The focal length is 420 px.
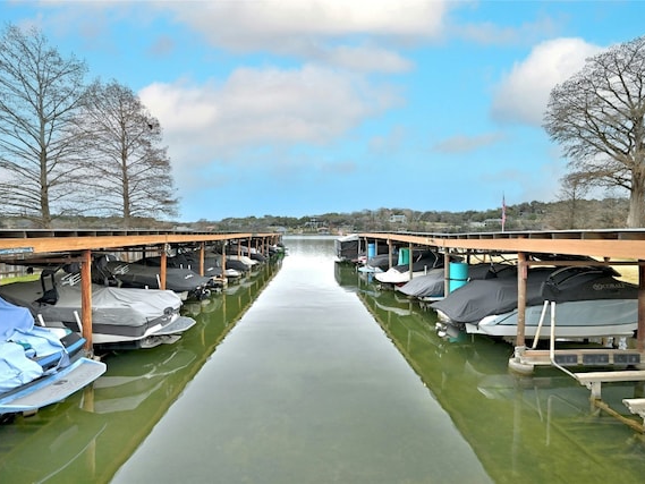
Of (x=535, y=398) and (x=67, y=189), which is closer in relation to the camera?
(x=535, y=398)

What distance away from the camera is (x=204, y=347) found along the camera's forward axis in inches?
434

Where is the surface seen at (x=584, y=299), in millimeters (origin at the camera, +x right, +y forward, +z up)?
(5721, 9409, -1267)

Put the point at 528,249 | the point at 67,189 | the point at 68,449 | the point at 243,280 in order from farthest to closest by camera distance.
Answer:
the point at 243,280 > the point at 67,189 > the point at 528,249 > the point at 68,449

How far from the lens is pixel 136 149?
23.2 m

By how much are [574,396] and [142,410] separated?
24.4ft

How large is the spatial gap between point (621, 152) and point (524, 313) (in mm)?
21599

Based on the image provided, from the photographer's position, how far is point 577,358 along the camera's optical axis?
8425 mm

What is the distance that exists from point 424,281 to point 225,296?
9.25 m

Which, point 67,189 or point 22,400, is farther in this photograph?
point 67,189

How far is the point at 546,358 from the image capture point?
8.64m

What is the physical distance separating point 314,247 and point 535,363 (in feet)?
213

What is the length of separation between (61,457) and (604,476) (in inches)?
263

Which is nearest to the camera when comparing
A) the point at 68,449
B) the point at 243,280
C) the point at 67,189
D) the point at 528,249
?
the point at 68,449

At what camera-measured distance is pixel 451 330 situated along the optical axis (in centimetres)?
1167

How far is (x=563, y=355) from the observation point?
27.7 ft

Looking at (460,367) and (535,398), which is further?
(460,367)

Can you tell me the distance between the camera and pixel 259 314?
15.5m

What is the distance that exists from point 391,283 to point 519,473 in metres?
17.6

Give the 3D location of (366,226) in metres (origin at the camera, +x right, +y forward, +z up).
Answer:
(6.36, 61.65, 2.28)

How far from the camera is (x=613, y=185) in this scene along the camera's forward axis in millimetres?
25059

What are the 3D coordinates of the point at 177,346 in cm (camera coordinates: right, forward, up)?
(-381, 1106, -274)

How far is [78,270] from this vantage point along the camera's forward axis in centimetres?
1124
